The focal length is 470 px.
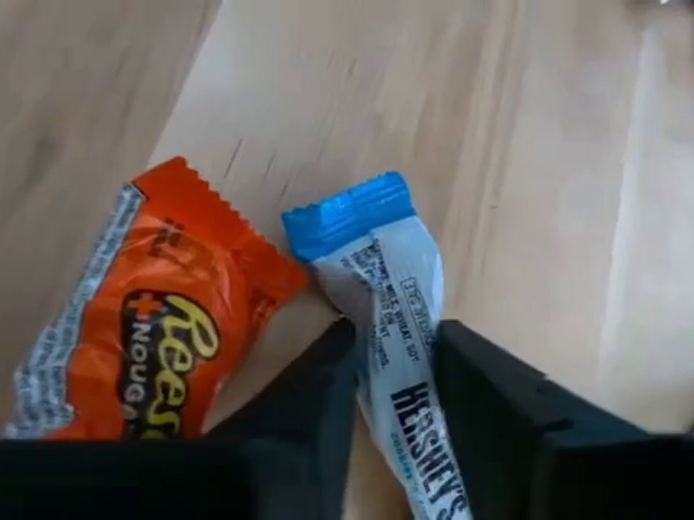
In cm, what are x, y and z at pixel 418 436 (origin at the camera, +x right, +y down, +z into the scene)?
(1.4, 3.5, 9.3)

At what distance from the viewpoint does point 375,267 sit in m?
0.096

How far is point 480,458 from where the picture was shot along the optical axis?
76mm

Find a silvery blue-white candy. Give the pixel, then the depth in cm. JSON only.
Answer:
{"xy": [383, 275], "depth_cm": 9.6}

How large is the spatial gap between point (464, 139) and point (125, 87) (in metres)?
0.084

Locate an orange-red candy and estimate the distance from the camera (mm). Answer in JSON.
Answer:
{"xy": [152, 340], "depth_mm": 75}

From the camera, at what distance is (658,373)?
143 millimetres

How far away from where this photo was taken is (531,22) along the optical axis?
0.142 metres

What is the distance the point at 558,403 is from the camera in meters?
0.066

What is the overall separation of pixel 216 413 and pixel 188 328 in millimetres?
27

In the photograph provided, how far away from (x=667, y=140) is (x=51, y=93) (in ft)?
0.599

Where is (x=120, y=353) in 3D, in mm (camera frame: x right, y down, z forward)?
(-35, 14, 73)

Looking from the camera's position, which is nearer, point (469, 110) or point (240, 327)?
point (240, 327)

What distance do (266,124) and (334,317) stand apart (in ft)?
0.152

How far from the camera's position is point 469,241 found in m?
0.123

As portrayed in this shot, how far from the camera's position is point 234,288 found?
0.085m

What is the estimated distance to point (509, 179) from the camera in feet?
0.430

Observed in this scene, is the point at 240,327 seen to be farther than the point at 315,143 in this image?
No

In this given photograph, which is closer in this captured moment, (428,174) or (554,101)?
(428,174)
